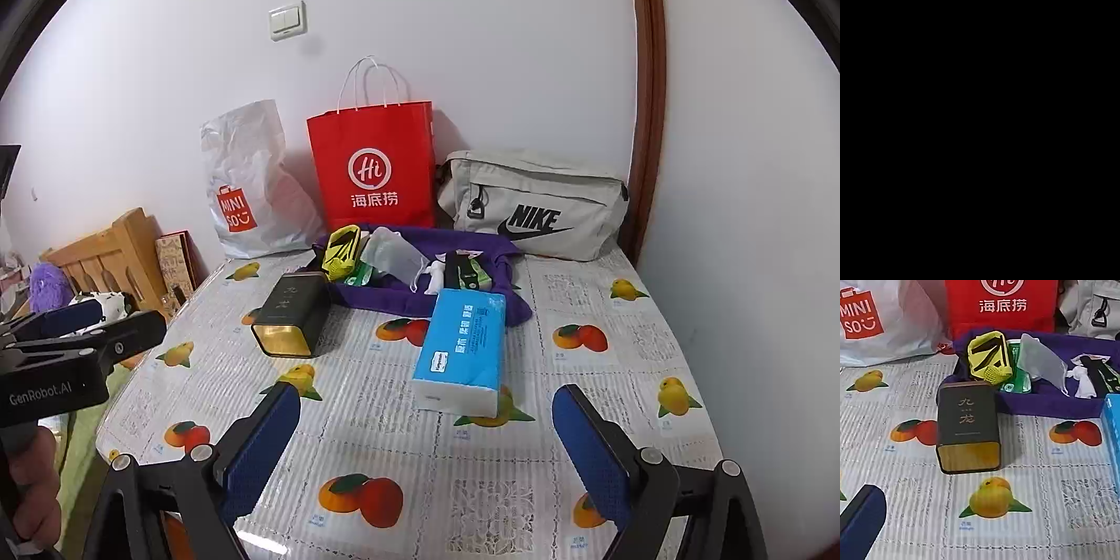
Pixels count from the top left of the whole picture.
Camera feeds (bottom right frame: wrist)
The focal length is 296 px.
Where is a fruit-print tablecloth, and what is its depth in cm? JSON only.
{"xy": [1009, 557], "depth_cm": 30.3}
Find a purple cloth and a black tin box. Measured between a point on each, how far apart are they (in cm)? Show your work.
Purple cloth: pixel (1047, 403), depth ≈ 45.9 cm
Black tin box: pixel (966, 427), depth ≈ 37.0 cm
Difference in the image plane ≈ 11.8 cm
Depth difference = 45.9 - 37.0 = 8.9 cm
Distance = sqrt(difference in the image plane^2 + depth difference^2) = sqrt(11.8^2 + 8.9^2) = 14.8 cm
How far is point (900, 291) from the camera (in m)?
0.468
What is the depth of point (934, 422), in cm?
46.3
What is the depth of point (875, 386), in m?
0.528
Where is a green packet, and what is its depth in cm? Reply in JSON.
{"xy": [1016, 380], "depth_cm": 48.7}
